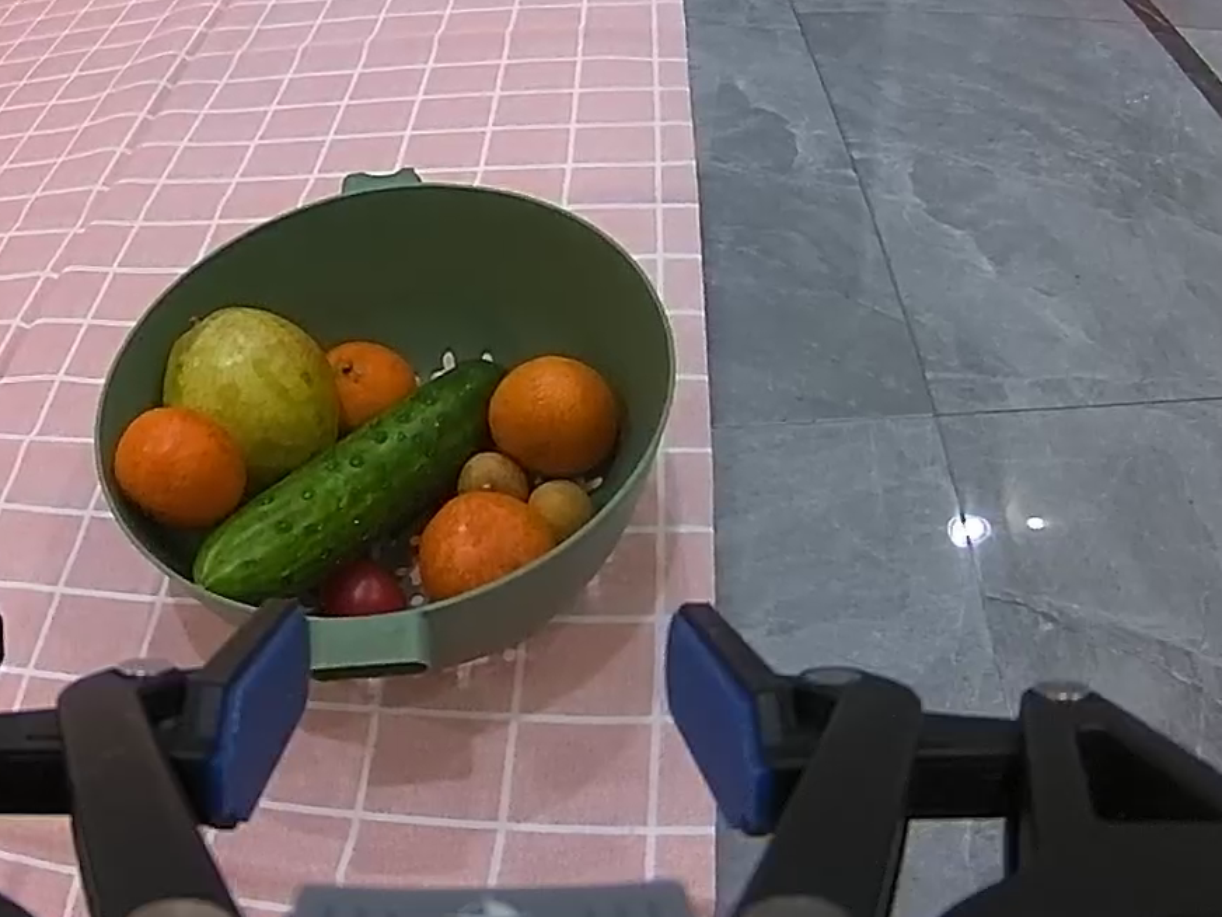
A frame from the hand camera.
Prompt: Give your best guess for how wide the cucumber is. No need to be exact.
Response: 37 millimetres

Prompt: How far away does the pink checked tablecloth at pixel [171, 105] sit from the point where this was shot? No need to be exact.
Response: 653 millimetres

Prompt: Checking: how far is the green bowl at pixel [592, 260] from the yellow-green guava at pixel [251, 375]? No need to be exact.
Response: 130 millimetres

